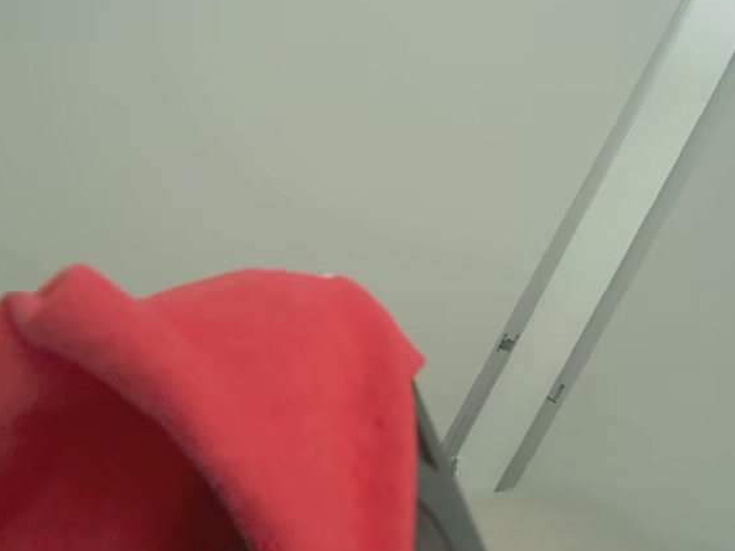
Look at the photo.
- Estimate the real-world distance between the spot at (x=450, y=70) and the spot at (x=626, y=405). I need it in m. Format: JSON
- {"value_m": 0.627}
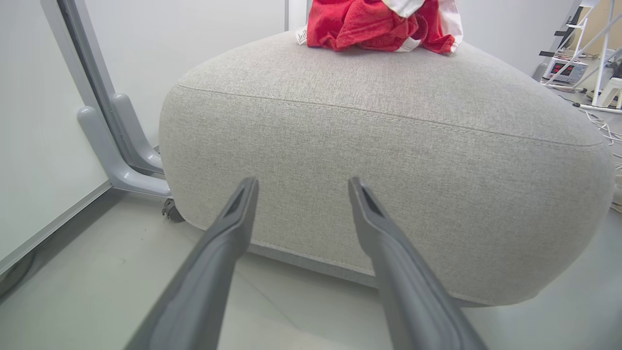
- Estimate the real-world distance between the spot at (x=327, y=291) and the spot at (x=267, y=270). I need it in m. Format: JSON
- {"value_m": 0.119}
